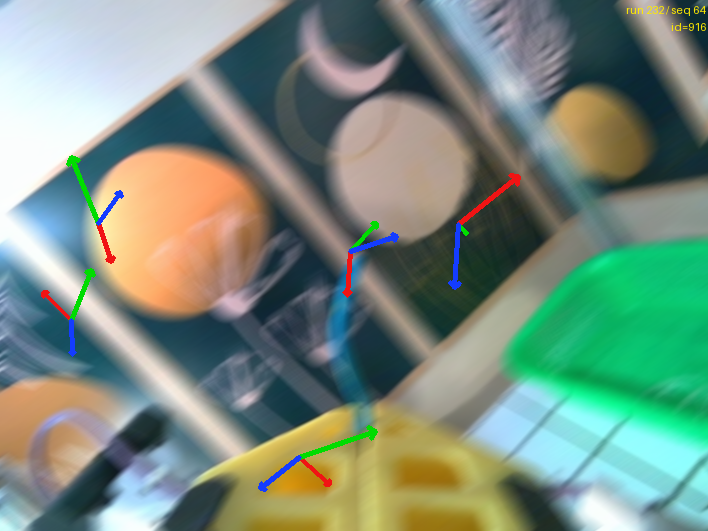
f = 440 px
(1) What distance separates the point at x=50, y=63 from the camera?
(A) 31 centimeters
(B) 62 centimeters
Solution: B
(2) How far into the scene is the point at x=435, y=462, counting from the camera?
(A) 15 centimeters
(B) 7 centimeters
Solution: B
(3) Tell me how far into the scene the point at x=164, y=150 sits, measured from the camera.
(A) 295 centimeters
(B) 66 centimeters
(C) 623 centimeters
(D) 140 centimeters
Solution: B
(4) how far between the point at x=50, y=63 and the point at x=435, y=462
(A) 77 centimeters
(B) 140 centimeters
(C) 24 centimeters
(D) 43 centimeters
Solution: A
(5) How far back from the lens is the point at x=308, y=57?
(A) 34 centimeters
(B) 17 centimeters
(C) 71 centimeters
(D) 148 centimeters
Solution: C
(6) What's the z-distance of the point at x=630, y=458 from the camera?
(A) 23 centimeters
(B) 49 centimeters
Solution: B
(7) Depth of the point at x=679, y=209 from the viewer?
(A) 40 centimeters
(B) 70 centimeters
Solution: B
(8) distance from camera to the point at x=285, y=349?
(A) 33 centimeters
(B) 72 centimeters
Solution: B
